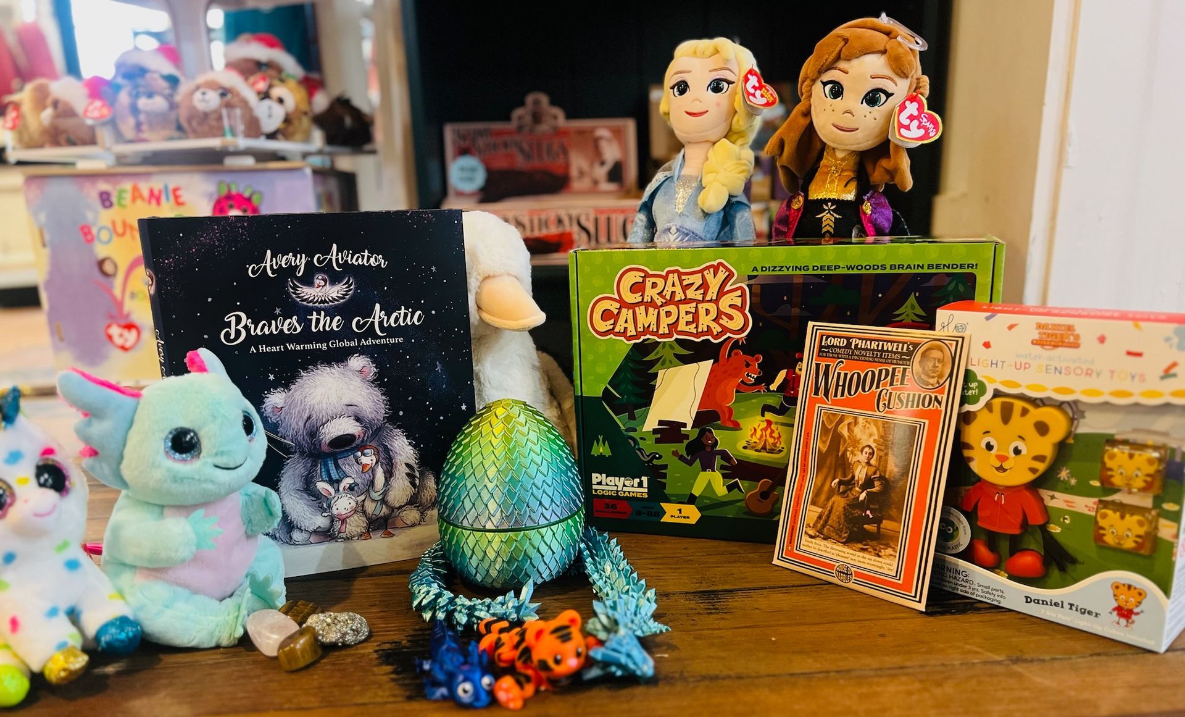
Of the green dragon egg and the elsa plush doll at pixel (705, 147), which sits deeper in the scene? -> the elsa plush doll
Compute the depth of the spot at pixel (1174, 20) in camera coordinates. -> about 60.2 centimeters
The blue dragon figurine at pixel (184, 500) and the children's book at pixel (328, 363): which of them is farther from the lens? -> the children's book
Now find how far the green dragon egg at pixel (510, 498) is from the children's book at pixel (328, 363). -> about 13.9 centimeters
